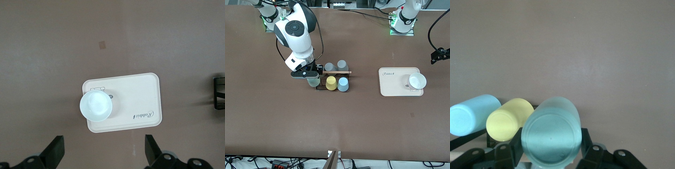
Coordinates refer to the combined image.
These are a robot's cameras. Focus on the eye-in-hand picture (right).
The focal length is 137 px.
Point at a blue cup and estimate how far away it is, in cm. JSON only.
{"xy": [470, 118], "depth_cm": 23.4}
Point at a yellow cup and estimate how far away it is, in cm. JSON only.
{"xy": [507, 121], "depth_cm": 23.3}
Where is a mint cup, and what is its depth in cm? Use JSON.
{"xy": [552, 135], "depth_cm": 12.5}
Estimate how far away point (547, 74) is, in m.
0.398
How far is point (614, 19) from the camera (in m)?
0.395
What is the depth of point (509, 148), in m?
0.110
